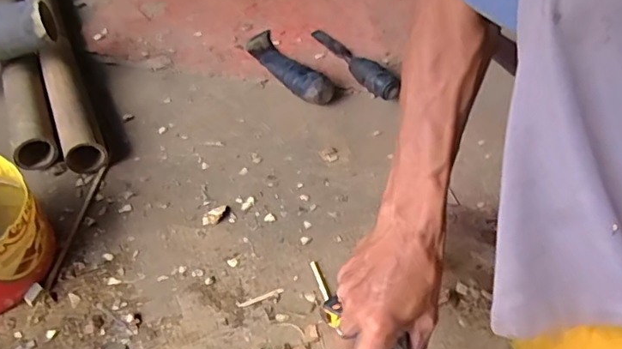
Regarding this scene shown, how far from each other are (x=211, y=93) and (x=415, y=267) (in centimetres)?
45.5

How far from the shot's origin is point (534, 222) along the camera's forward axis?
30.5 centimetres

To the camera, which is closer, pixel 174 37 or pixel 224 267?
pixel 224 267

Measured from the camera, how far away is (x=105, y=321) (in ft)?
1.753

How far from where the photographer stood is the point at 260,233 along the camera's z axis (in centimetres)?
60.2

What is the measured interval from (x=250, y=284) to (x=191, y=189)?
0.151 m

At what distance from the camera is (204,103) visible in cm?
73.7

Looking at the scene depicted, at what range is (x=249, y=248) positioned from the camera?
0.589 meters

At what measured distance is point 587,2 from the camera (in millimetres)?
195

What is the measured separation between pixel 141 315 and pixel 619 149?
0.457 m

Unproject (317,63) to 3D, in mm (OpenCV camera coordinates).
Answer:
(9, -165, 774)

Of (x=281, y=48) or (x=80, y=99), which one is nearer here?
(x=80, y=99)

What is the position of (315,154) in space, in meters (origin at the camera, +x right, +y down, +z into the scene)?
(0.004, -0.026, 0.671)

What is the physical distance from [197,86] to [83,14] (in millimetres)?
307

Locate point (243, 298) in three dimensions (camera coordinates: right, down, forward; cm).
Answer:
(-7.2, 12.9, 55.1)

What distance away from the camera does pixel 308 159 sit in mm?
667

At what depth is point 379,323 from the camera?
383 millimetres

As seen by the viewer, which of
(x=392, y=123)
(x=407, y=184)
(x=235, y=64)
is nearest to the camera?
(x=407, y=184)

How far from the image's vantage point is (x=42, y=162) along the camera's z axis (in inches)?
25.74

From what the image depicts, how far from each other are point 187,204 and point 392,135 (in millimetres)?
277

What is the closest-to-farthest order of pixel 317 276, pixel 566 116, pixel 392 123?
pixel 566 116
pixel 317 276
pixel 392 123

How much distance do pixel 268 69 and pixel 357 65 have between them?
0.132 metres

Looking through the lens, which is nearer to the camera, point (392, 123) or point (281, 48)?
point (392, 123)
